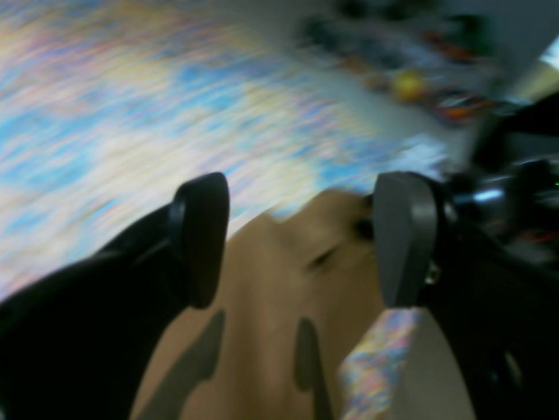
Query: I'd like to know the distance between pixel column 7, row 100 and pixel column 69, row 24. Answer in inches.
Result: 6.3 inches
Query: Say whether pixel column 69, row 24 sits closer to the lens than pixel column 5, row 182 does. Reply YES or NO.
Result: NO
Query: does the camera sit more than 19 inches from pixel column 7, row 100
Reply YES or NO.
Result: NO
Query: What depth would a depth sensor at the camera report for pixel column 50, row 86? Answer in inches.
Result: 15.1 inches
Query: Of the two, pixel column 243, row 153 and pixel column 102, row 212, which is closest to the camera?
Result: Pixel column 102, row 212
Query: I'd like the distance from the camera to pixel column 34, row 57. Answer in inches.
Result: 15.7 inches
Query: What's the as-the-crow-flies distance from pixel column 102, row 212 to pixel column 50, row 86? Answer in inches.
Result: 7.0 inches
